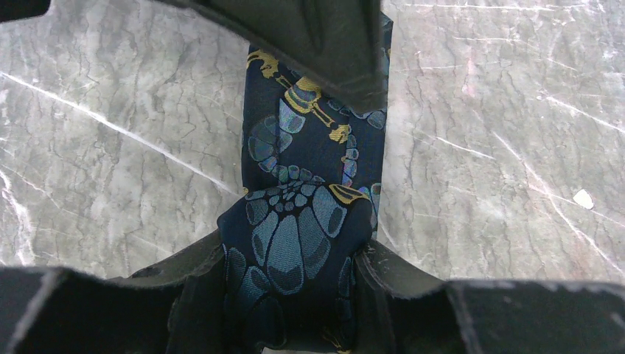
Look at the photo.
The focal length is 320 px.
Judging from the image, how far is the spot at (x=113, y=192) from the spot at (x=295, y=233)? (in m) 0.112
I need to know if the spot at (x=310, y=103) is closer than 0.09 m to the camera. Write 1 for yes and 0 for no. 0
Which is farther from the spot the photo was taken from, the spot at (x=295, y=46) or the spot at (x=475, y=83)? spot at (x=475, y=83)
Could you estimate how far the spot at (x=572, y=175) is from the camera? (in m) 0.166
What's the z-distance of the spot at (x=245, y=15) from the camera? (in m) 0.108
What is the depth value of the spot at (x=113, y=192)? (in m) 0.161
